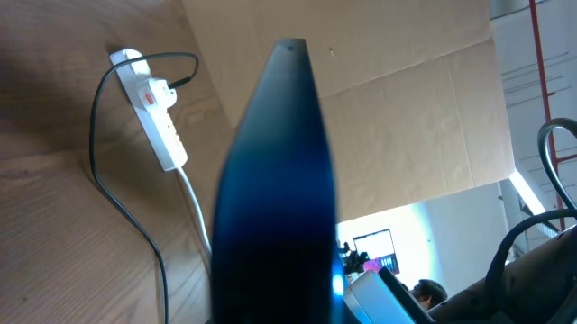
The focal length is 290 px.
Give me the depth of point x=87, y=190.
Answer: 0.345 m
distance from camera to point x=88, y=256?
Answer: 0.319 m
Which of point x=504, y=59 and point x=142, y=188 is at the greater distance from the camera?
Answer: Point x=504, y=59
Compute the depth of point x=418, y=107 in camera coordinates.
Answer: 0.836 m
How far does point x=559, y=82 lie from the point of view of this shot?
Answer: 2.495 m
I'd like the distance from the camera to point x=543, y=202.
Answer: 2.815 m
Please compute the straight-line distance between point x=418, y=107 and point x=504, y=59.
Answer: 2.351 m
